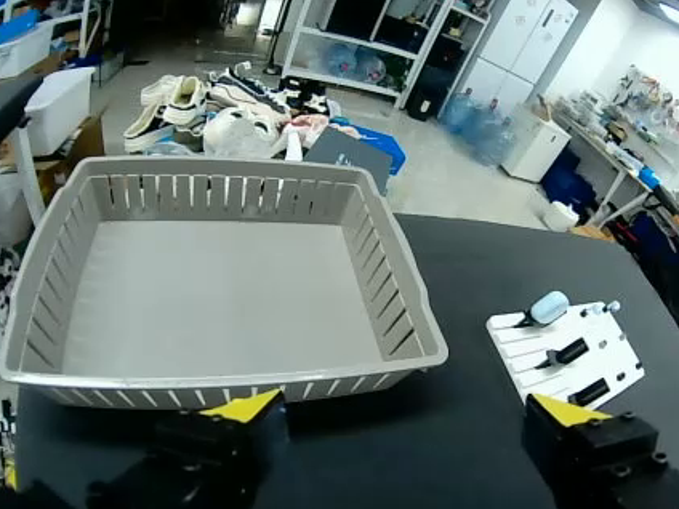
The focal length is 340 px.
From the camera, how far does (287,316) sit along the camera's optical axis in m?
0.318

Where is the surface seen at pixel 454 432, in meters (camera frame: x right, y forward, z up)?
(0.098, 0.264, -0.164)

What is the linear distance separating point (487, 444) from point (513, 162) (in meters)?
2.886

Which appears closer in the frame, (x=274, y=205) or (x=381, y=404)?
(x=381, y=404)

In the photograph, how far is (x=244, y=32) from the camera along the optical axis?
3304mm

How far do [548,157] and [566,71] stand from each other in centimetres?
119.5

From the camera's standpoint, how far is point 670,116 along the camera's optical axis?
6.046 ft

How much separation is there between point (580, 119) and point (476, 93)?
110.2 cm

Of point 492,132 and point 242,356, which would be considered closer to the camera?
point 242,356

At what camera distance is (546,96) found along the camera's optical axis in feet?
9.279

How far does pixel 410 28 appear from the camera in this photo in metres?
2.576

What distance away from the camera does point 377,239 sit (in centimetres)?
34.1

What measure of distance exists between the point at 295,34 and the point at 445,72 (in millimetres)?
1488

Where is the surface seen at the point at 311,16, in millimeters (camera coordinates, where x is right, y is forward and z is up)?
(-360, 2434, 2071)

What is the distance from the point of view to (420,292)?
10.53 inches

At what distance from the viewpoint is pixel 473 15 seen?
2.411 meters

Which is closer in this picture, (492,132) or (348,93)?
(492,132)

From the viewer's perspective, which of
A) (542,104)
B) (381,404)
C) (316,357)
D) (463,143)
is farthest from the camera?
(463,143)

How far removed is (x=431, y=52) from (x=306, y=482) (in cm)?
340.6

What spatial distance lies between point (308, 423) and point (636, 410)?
46.7 cm

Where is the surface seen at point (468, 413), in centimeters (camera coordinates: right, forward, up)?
(11.8, 28.1, -15.4)

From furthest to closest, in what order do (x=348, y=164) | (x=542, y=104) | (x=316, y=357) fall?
(x=542, y=104)
(x=348, y=164)
(x=316, y=357)

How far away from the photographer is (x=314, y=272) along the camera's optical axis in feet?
1.196
